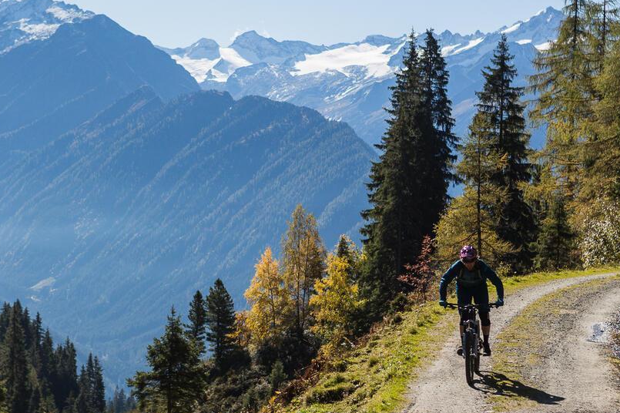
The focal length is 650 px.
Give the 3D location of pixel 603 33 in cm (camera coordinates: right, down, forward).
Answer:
(2281, -1361, 5559)

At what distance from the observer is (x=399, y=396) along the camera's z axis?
15.3 m

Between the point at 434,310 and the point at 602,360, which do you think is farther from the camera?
the point at 434,310

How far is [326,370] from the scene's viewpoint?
20.7 m

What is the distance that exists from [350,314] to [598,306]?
97.5ft

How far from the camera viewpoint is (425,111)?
51257 mm

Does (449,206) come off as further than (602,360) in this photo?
Yes

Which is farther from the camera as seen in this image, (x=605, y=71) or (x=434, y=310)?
(x=605, y=71)

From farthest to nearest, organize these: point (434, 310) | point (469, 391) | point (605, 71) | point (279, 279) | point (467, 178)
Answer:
point (279, 279) → point (605, 71) → point (467, 178) → point (434, 310) → point (469, 391)

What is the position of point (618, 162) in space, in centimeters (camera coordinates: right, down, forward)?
(1878, -270, 4353)

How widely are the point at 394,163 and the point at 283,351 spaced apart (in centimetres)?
2581

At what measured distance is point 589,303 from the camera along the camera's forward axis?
2486 centimetres

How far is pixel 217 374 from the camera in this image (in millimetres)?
73398

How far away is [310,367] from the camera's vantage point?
2245cm

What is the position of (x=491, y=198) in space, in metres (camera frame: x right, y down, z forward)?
(9.89, -0.42, 38.01)

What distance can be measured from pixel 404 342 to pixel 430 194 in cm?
3128

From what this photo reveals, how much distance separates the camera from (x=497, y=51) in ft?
162

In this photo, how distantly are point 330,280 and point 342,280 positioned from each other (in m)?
1.01

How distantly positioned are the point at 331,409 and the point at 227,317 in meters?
60.9

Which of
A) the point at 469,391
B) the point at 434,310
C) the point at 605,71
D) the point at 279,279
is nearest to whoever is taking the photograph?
the point at 469,391

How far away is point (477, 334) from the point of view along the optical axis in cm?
1586

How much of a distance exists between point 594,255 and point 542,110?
18124 mm

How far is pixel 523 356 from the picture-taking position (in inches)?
719
